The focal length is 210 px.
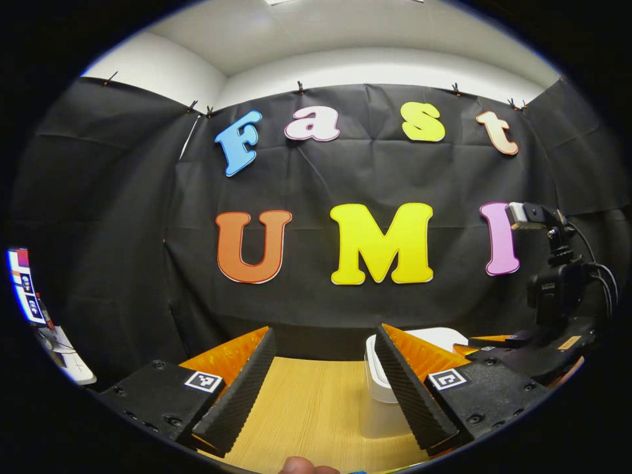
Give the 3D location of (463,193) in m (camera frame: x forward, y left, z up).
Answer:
(0.497, -0.438, 0.149)

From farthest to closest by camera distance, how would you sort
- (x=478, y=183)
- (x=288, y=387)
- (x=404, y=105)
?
(x=404, y=105)
(x=478, y=183)
(x=288, y=387)

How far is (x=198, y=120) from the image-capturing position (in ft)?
2.328

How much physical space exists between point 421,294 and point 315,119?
720mm

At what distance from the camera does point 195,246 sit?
61.1 cm

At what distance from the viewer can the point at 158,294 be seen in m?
0.545

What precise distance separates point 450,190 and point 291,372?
76.5cm

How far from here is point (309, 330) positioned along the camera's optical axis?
546 mm

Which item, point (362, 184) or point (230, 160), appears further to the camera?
point (230, 160)

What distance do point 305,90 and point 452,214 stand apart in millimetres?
770

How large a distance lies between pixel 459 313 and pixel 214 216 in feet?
2.771

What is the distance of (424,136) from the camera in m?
0.549

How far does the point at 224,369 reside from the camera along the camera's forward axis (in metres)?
0.080

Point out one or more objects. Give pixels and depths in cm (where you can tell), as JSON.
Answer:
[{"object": "black cloth wall", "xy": [369, 178], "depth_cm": 56.2}, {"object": "ceiling lamp", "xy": [277, 0]}]

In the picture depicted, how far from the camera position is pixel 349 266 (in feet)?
1.787

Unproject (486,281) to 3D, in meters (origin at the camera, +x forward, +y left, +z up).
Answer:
(0.458, -0.510, -0.152)

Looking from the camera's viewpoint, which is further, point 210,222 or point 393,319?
point 210,222

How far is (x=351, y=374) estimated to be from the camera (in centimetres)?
46.7
